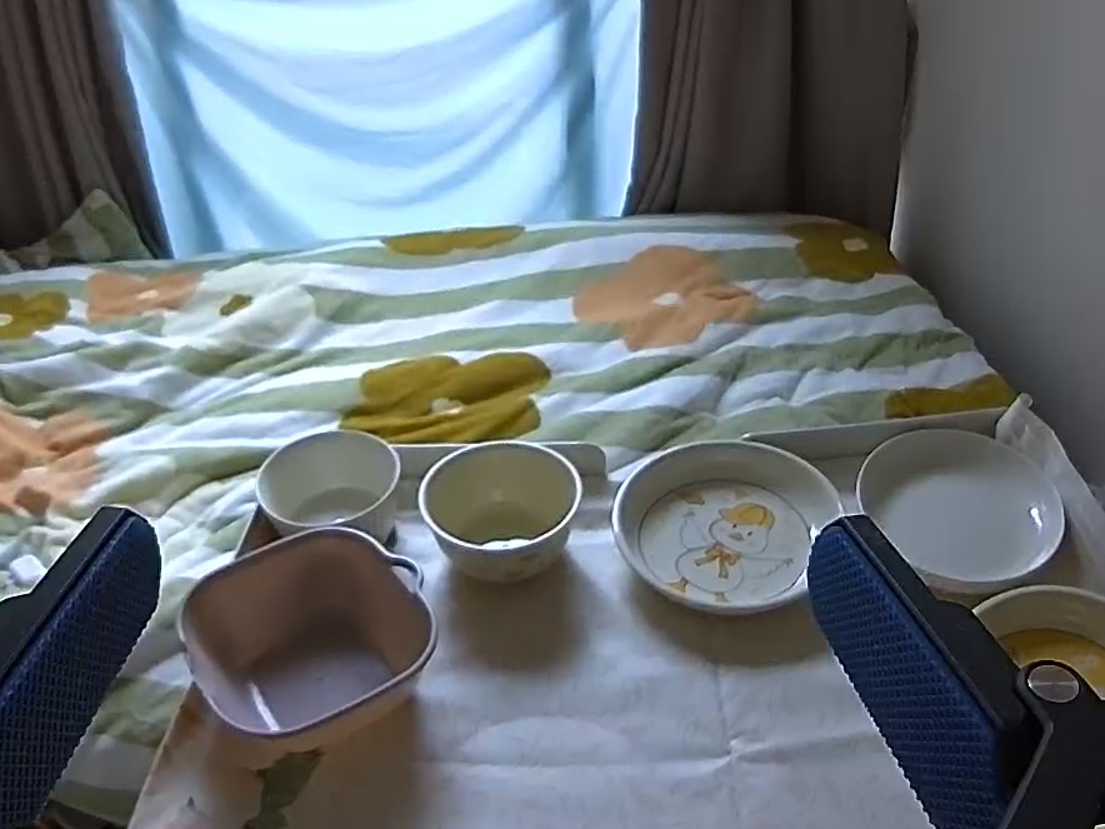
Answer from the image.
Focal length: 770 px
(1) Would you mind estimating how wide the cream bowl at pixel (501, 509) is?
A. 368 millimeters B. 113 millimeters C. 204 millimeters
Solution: B
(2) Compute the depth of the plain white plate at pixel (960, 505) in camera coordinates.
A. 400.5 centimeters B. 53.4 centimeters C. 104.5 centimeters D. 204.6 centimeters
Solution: B
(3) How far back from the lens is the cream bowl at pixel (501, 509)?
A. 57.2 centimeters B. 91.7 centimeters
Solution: A
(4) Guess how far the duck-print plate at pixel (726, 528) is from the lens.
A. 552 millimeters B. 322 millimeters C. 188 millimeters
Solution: A
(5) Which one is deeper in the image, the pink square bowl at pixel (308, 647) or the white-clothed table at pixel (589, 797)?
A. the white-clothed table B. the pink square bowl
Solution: B
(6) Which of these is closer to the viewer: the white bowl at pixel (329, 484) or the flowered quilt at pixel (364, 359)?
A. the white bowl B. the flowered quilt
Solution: A
